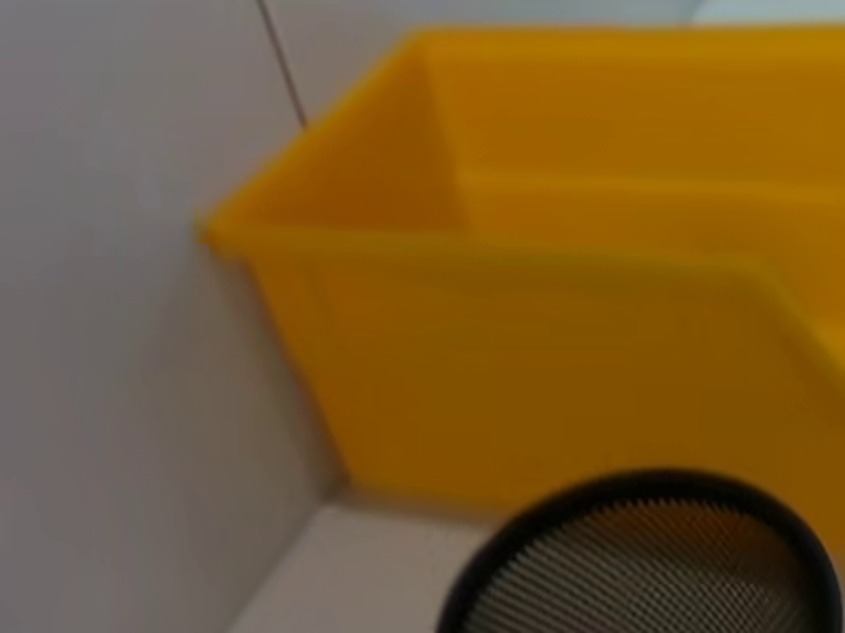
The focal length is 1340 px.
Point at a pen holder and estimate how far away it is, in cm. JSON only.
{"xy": [644, 605], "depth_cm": 31.5}
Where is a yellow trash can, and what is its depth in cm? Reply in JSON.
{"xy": [624, 286], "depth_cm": 35.7}
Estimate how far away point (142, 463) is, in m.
0.397
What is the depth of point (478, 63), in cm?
49.5
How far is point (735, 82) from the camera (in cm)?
45.7
